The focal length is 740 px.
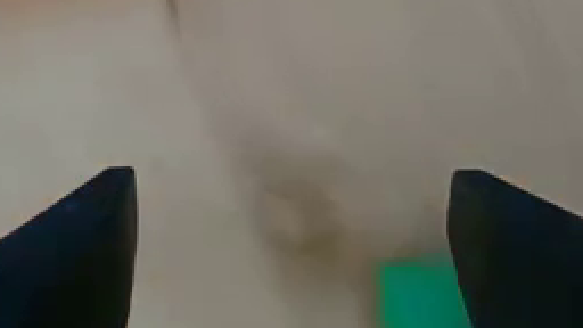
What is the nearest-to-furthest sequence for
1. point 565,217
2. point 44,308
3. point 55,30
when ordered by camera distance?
point 44,308 → point 565,217 → point 55,30

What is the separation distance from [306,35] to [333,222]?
0.056 m

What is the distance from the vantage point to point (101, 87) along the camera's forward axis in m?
0.216

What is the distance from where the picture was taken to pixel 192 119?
0.219 metres

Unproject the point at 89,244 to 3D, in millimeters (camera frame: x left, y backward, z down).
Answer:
(22, -80, 9)

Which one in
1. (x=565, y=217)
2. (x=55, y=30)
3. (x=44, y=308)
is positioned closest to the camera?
(x=44, y=308)

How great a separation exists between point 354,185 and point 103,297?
0.467 ft

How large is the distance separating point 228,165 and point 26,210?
0.062 m

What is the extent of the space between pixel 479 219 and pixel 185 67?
5.37 inches

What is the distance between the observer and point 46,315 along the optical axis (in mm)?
68

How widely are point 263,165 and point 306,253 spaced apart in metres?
0.029

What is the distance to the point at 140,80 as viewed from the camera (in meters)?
0.217

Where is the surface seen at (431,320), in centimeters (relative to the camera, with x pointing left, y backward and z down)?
(-3.4, -19.6, 3.9)

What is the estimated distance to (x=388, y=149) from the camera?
0.223 metres

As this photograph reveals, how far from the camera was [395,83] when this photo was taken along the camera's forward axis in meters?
0.223

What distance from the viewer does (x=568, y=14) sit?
8.93 inches

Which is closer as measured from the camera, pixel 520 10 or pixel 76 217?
pixel 76 217

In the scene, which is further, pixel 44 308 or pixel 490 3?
pixel 490 3

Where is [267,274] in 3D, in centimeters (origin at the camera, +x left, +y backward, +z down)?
(0.8, -22.1, 3.2)

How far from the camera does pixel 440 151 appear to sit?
224 millimetres

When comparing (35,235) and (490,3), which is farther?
(490,3)

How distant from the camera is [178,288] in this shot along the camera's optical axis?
0.219m
